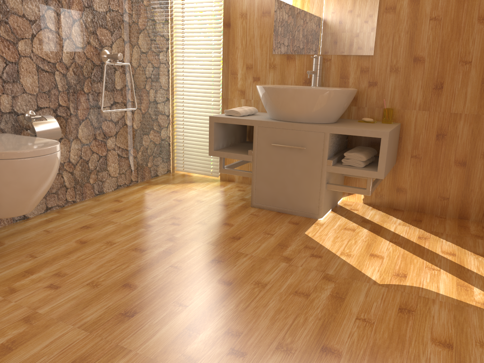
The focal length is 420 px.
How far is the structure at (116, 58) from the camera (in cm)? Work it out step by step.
Edges: (118, 53), (119, 111)
Actual span ≈ 38.1 cm
Apparent span = √((119 − 118)² + (111 − 53)²) = 58 px
Depth = focal length × actual span ÷ apparent span = 420 × 38.1 ÷ 58 = 275.9 cm
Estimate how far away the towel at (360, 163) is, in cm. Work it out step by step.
Edges: (341, 161), (374, 159)
Actual span ≈ 20.2 cm
Apparent span = √((374 − 341)² + (161 − 159)²) = 33 px
Depth = focal length × actual span ÷ apparent span = 420 × 20.2 ÷ 33 = 257.1 cm
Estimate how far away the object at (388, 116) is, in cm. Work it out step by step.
Edges: (387, 108), (388, 123)
Actual span ≈ 9.9 cm
Apparent span = √((388 − 387)² + (123 − 108)²) = 15 px
Depth = focal length × actual span ÷ apparent span = 420 × 9.9 ÷ 15 = 277.2 cm
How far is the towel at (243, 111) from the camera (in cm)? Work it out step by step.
Edges: (224, 114), (257, 109)
Actual span ≈ 22.5 cm
Apparent span = √((257 − 224)² + (114 − 109)²) = 33 px
Depth = focal length × actual span ÷ apparent span = 420 × 22.5 ÷ 33 = 286.4 cm
